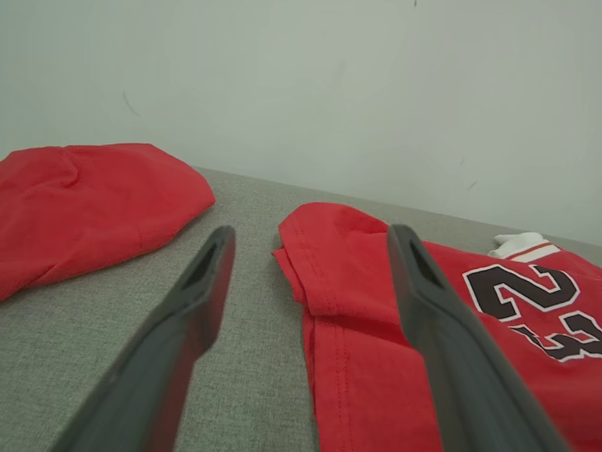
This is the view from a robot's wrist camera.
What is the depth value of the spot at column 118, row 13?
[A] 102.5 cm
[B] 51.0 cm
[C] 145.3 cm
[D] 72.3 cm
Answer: B
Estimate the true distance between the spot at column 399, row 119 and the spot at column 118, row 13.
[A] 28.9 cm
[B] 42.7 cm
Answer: B
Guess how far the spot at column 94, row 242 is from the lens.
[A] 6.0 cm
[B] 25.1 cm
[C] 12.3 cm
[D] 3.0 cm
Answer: B
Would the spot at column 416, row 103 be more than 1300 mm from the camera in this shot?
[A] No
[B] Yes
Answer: A
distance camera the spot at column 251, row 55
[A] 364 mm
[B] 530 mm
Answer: B
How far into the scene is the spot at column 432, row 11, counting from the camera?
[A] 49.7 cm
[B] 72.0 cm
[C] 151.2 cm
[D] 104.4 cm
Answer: A
